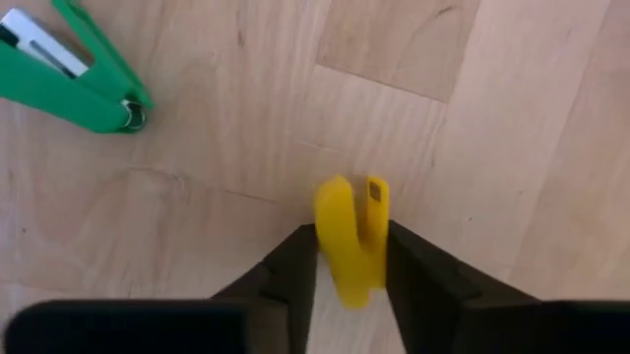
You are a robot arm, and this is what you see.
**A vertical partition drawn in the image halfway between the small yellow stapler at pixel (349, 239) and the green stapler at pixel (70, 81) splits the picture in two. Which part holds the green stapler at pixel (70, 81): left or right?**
left

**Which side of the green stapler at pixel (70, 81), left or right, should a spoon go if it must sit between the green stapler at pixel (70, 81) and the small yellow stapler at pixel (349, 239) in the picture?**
right

